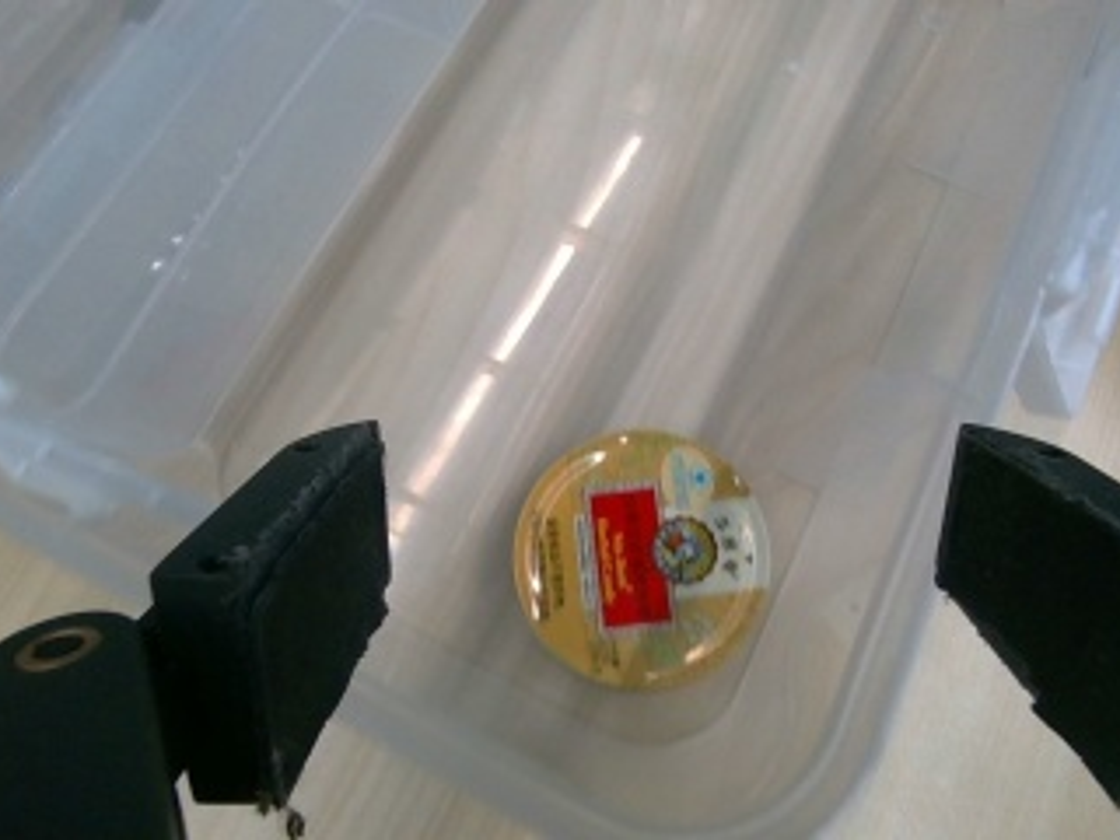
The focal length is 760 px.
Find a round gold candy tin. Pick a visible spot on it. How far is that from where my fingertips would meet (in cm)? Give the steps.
Where the fingertips would meet: pixel (663, 470), depth ≈ 11.4 cm
Round gold candy tin: pixel (642, 537), depth ≈ 20.5 cm
Ahead = object depth - fingertip depth = 20.5 - 11.4 = 9.1 cm
Right of the fingertips ≈ 0.2 cm
Down from the fingertips ≈ 2.4 cm
Distance = sqrt(ahead^2 + right^2 + down^2) = sqrt(9.1^2 + 0.2^2 + 2.4^2) = 9.4 cm
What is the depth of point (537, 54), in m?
0.284
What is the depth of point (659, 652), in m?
0.198
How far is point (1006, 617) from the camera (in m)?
0.086
